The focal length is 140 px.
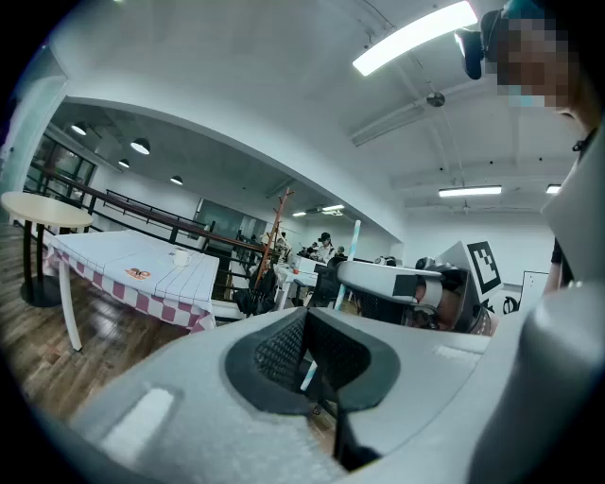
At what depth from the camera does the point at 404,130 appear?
182.3 centimetres

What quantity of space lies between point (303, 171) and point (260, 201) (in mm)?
5027

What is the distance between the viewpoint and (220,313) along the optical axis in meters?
1.56

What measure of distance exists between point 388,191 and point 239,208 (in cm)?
583.9

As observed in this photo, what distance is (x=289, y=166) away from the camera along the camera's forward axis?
1.84m

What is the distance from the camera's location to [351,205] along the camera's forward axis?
2.47 metres

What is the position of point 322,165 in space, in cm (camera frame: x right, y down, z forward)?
(29.2, -117.0, 214.5)

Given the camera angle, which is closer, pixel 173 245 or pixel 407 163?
pixel 173 245

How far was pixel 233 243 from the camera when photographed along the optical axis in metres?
1.59

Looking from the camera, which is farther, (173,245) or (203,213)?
(203,213)

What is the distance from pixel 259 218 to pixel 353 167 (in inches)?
200.65

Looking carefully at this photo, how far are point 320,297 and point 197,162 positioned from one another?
6.93m

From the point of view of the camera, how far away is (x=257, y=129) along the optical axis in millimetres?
1592

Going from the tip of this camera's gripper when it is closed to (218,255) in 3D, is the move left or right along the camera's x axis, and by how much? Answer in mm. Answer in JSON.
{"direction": "left", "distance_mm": 1018}

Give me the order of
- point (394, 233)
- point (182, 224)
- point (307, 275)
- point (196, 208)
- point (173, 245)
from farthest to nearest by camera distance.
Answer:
point (196, 208) > point (394, 233) > point (307, 275) > point (182, 224) > point (173, 245)

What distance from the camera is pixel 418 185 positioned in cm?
273.1

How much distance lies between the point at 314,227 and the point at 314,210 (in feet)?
3.98

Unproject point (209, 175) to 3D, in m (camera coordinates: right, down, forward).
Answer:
(-4.182, -2.777, 5.297)

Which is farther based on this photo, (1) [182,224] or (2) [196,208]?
(2) [196,208]

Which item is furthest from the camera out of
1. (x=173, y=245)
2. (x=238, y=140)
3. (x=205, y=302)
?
(x=238, y=140)

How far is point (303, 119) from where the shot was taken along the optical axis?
1.95 meters

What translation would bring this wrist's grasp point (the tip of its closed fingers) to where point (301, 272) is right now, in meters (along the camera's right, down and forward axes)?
(-0.067, 0.508, 2.183)

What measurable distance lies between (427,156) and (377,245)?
9.501ft

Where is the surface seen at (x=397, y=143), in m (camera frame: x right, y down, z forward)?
(1.761, -1.813, 2.132)

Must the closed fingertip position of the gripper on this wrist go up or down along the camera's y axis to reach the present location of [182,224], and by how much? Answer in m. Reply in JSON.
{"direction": "up", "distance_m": 0.208}

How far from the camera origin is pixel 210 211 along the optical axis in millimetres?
5930

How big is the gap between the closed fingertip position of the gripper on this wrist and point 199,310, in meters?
0.72
